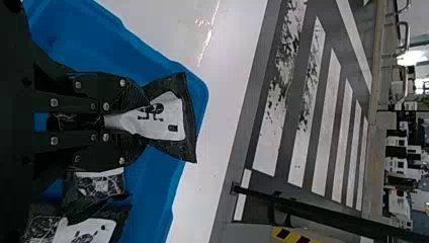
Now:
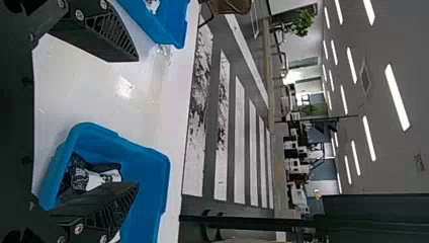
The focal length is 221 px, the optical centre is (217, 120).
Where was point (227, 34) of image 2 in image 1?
[326, 0]
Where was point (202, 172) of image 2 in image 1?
[277, 151]
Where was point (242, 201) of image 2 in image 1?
[321, 193]
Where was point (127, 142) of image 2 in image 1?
[141, 42]
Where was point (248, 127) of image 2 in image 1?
[340, 110]
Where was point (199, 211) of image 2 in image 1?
[270, 190]
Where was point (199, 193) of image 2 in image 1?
[271, 172]
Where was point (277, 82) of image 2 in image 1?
[389, 61]
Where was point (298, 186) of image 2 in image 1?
[401, 193]
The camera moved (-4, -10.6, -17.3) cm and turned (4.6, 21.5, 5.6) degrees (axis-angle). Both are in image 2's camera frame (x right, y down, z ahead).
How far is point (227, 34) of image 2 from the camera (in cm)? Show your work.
Same point in image 1: (326, 0)
Lens distortion: small
Corrected for the turn = (326, 0) rotated by (-4.6, -21.5, -5.6) degrees = (224, 27)
Parallax in y = 27 - 34 = -7 px, too small to triangulate
Estimated depth ≈ 396.4 cm
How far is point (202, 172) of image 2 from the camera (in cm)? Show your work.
Same point in image 1: (277, 151)
Lens distortion: small
Corrected for the turn = (277, 151) rotated by (-4.6, -21.5, -5.6) degrees = (196, 166)
Parallax in x = 196 - 202 = -6 px, too small to triangulate
Estimated depth ≈ 245.4 cm
